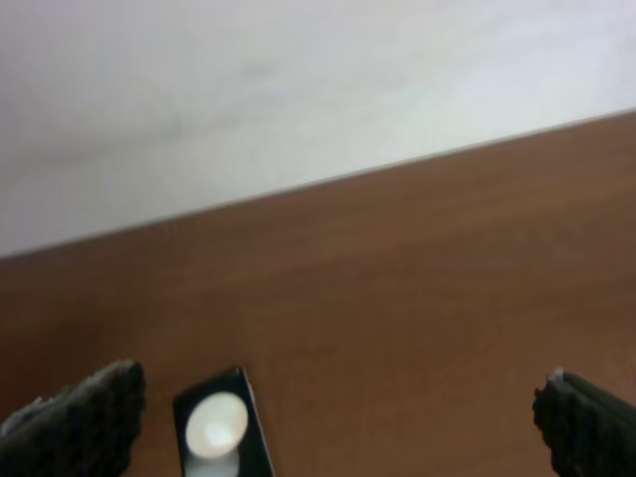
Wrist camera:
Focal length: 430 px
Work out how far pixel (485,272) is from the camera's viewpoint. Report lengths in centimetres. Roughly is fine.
44 cm.

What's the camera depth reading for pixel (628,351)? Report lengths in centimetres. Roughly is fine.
34 cm.

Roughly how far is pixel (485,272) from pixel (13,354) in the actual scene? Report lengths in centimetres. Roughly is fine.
54 cm.

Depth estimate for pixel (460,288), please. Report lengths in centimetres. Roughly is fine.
43 cm.

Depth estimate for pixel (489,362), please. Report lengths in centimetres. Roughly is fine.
37 cm.

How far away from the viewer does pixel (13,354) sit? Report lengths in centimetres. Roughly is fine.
52 cm.

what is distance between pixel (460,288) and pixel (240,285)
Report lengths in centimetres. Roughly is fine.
25 cm.

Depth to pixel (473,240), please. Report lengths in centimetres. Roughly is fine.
47 cm.

